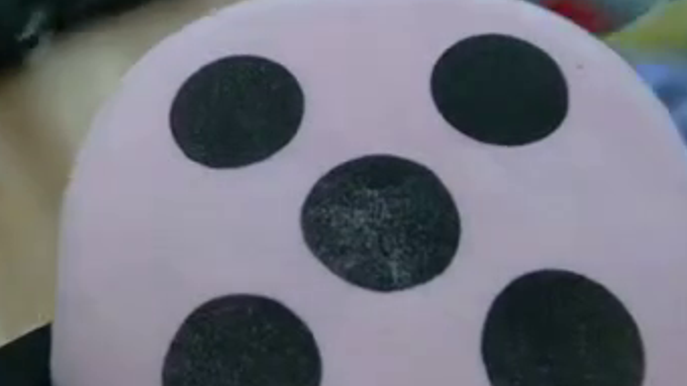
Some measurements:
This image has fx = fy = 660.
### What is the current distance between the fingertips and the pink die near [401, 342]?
45 mm

